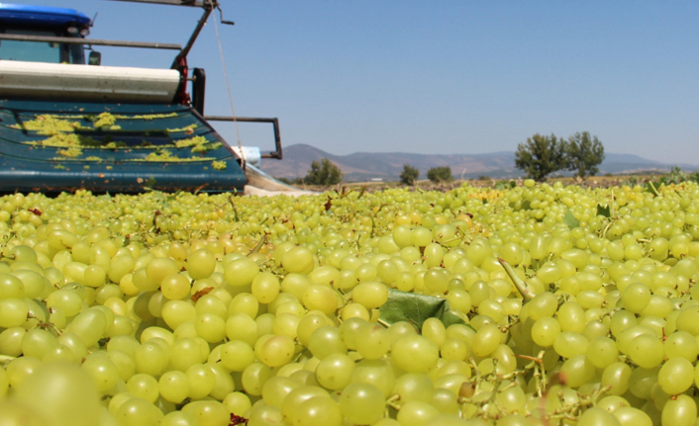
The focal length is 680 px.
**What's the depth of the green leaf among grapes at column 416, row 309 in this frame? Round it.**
28 cm

